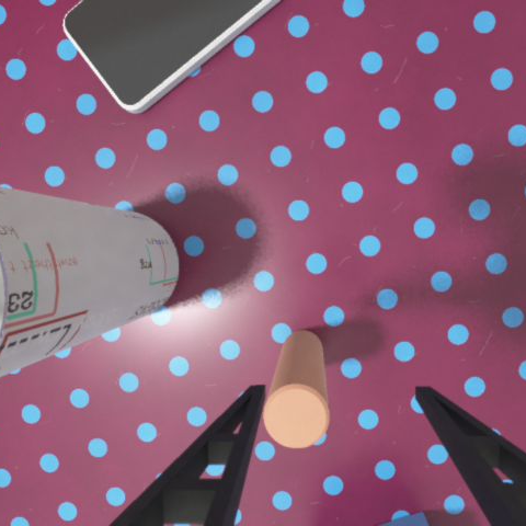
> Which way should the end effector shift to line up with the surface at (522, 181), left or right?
The surface at (522, 181)? right.
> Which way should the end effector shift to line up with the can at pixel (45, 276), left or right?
The can at pixel (45, 276)? left.
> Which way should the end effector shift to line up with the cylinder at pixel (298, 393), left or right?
The cylinder at pixel (298, 393)? left.
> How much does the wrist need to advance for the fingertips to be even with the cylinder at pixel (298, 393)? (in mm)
15 millimetres forward.
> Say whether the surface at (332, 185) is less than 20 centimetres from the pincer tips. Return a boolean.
True
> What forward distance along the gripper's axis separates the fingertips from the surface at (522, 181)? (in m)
It's 0.100 metres.
